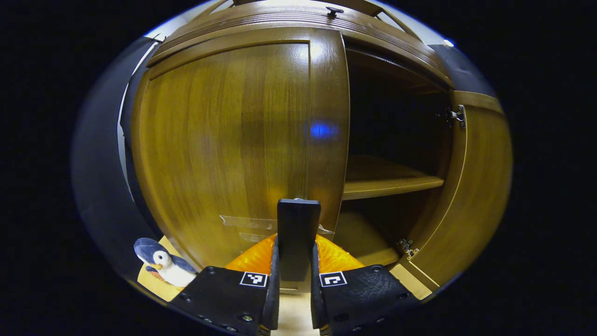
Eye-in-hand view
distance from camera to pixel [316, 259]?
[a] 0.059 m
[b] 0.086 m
[b] 0.086 m

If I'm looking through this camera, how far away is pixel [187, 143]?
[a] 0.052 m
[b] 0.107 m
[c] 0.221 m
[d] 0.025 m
[b] 0.107 m

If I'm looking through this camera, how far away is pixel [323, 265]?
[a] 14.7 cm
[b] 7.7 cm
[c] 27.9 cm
[b] 7.7 cm

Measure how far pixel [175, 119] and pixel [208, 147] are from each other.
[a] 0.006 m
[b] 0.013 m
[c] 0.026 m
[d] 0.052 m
[d] 0.052 m

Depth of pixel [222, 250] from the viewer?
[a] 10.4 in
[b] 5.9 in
[b] 5.9 in

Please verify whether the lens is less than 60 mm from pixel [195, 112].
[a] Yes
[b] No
[b] No

